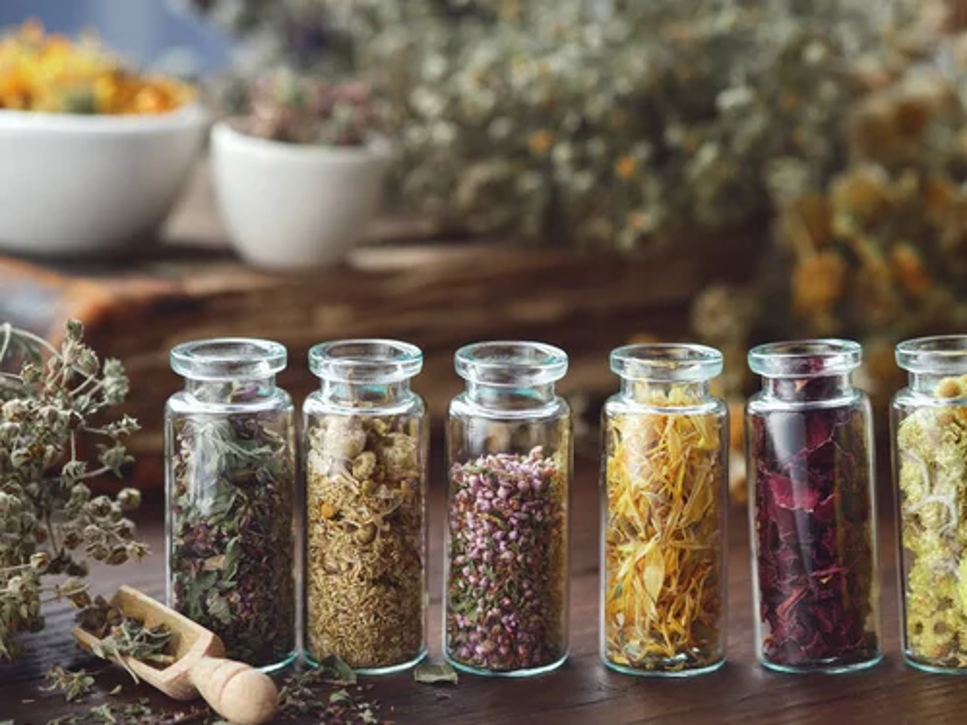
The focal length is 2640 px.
Give me the depth of the glass bottle with dark purple herbs @ (812, 510).
Answer:
approx. 53.2 cm
How much jaw opening does the glass bottle with pink heather flowers @ (506, 512) require?
Answer:
approx. 2.4 cm
distance camera the glass bottle with orange calendula petals @ (663, 512)
Answer:
approx. 53.1 cm
Would a ruler show the glass bottle with dark purple herbs @ (812, 510) as wider than 1 cm? (yes/no)
Answer:
yes
